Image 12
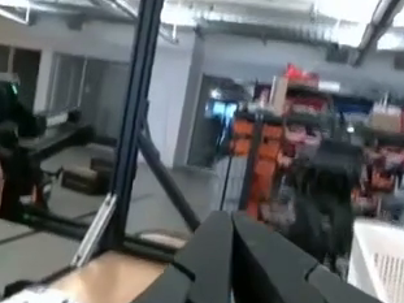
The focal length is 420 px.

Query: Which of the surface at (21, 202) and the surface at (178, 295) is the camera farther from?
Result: The surface at (21, 202)
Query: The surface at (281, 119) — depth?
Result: 245.4 cm
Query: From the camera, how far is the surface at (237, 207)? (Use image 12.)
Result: 271.3 cm
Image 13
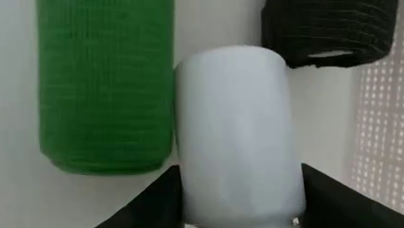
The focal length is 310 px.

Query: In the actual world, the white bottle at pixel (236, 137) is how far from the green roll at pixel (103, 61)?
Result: 3.9 cm
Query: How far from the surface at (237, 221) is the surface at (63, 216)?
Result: 7.5 cm
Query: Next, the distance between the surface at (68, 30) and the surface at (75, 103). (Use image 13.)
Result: 1.7 cm
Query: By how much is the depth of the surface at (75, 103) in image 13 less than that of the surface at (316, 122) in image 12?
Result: 223.9 cm
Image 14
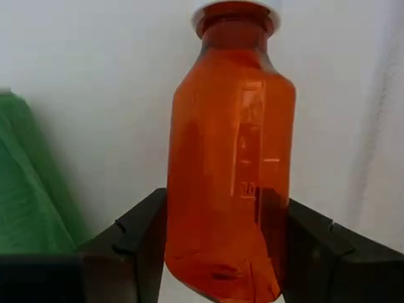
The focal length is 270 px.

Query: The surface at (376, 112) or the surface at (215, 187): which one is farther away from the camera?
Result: The surface at (376, 112)
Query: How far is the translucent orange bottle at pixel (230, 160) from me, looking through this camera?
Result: 7.9 cm
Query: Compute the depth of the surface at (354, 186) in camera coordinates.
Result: 16.5 cm
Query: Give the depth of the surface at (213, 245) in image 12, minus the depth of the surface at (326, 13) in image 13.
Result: -3.4 cm
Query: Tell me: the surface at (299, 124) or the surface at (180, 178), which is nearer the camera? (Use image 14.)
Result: The surface at (180, 178)
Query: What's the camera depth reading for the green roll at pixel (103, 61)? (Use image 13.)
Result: 7.5 cm
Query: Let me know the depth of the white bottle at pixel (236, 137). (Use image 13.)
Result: 8.1 cm
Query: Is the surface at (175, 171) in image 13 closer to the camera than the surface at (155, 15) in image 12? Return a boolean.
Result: True
